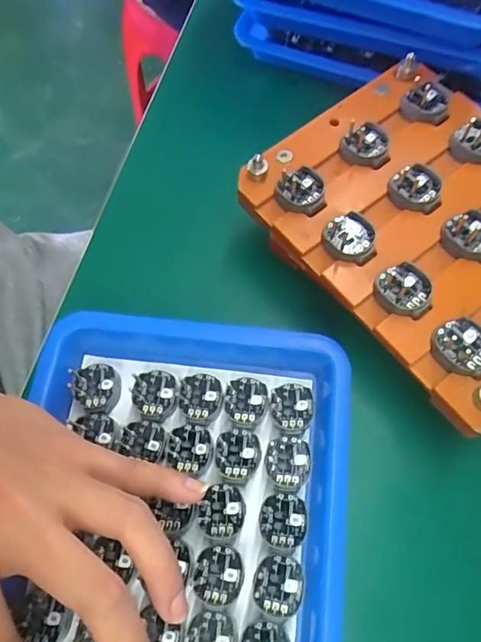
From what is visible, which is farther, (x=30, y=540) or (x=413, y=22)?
(x=413, y=22)

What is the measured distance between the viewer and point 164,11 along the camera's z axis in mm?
869

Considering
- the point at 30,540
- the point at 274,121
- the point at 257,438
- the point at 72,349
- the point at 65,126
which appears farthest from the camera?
the point at 65,126

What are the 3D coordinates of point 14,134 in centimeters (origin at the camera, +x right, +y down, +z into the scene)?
(-73.2, -60.4, 155.6)

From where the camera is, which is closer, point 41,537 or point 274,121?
point 41,537

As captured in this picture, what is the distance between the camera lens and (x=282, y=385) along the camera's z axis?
27.2cm

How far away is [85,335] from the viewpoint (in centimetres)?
28.8

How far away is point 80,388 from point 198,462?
8.0 centimetres

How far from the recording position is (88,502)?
200 millimetres

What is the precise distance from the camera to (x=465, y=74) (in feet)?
1.07

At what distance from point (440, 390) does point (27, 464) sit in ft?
0.62

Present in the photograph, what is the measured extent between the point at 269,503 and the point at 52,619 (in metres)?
0.12

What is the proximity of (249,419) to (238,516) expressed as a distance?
0.162 feet

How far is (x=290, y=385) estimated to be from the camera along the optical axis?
271 mm

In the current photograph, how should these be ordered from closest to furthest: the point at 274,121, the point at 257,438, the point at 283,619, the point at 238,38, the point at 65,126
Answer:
the point at 283,619, the point at 257,438, the point at 238,38, the point at 274,121, the point at 65,126

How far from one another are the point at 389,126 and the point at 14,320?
13.28 inches

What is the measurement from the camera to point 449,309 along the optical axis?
0.24 m

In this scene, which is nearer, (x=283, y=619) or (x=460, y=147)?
(x=283, y=619)

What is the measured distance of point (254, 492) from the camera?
0.25m

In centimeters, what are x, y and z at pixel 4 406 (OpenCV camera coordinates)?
(-11.7, 4.2, 23.7)

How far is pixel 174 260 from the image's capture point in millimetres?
697

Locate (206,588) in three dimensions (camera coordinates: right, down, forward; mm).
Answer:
(-17, 131, 236)

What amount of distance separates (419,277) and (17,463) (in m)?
0.21
